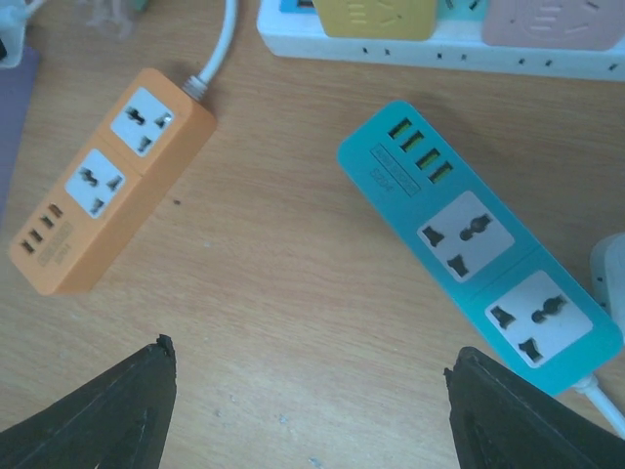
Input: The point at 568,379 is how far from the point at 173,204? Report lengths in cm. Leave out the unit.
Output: 24.3
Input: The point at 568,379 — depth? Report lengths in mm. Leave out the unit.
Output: 170
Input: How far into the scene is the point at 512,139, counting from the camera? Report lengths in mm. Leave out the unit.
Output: 214
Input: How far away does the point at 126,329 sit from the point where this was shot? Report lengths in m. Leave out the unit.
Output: 0.261
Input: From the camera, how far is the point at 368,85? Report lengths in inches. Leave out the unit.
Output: 9.3
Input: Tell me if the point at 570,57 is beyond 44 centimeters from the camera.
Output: No
